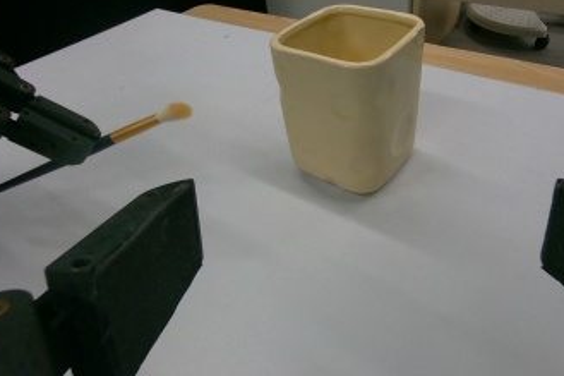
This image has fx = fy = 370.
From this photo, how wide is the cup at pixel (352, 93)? 9.5cm
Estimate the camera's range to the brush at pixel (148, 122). 22.8cm
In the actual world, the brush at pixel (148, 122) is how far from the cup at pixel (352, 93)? 12.6cm
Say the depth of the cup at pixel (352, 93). 21.5cm
